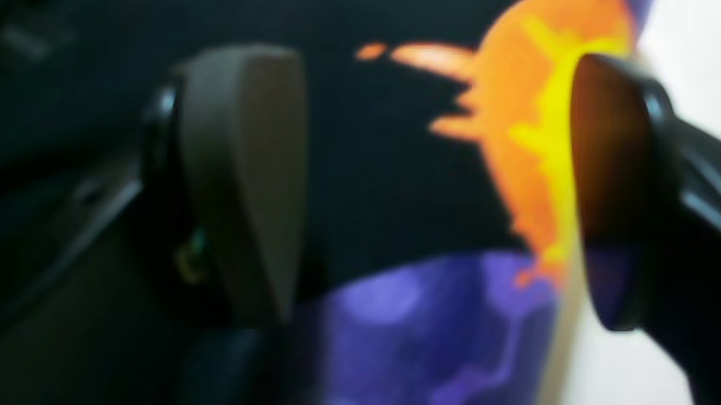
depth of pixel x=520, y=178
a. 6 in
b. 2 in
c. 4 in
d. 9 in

a. 6 in

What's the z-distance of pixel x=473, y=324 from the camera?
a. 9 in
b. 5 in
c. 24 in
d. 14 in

b. 5 in

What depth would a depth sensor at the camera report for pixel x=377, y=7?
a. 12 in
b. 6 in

b. 6 in

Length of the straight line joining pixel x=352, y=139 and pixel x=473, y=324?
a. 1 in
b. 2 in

b. 2 in

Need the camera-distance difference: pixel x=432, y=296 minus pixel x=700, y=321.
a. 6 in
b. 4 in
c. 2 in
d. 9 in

c. 2 in

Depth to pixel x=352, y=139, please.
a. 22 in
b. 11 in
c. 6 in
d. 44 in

c. 6 in

